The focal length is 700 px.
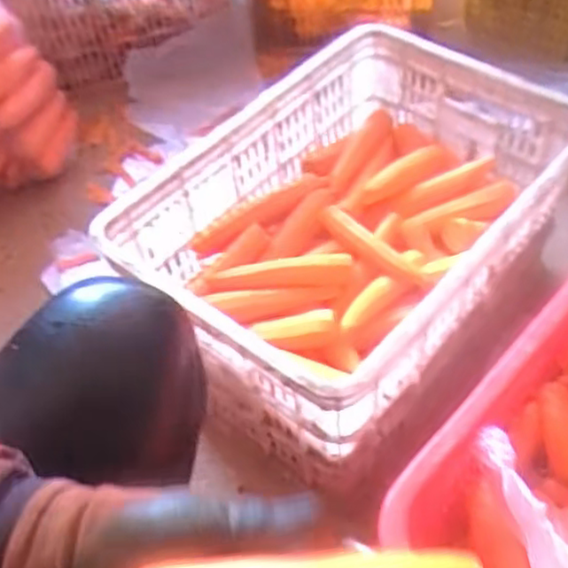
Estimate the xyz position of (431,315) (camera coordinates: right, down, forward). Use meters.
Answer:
(0.143, 0.031, 0.668)

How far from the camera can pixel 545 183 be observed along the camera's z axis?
30.28 inches

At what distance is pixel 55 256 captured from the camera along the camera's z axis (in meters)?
1.126

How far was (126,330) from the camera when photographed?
0.491 m

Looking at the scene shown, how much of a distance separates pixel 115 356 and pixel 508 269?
0.574m

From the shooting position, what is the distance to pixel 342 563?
1.092 feet

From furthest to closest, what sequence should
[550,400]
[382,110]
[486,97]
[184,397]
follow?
[382,110] → [486,97] → [550,400] → [184,397]

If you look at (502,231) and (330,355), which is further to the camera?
(330,355)

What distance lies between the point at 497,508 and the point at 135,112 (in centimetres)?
95.0

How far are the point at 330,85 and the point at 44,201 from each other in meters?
0.488

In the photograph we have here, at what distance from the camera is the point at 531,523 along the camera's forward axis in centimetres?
47.8

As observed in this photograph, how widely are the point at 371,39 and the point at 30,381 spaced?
0.712 m

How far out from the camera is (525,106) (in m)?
0.935

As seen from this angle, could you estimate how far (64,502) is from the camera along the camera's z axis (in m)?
0.357

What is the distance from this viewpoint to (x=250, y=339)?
0.657 meters

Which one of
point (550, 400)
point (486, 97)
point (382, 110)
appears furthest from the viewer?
point (382, 110)

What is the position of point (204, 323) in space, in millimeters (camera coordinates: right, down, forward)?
(-77, 40, 692)

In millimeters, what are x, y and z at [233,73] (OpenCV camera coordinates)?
(-106, -453, 1551)

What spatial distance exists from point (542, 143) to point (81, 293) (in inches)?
27.00

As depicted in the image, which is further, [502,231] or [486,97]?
[486,97]

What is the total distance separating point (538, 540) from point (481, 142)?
652 mm

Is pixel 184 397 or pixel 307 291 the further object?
pixel 307 291

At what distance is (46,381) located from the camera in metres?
0.502
